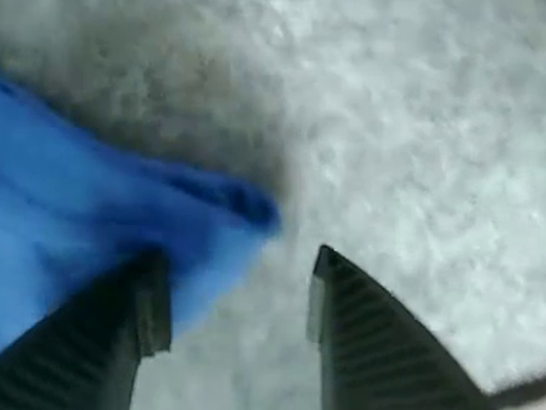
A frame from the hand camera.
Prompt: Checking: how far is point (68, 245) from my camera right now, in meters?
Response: 0.114

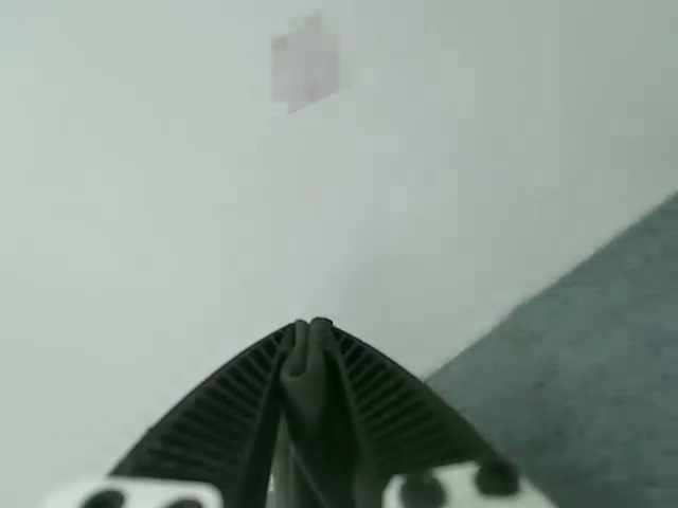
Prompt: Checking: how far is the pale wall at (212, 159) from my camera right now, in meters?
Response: 0.432

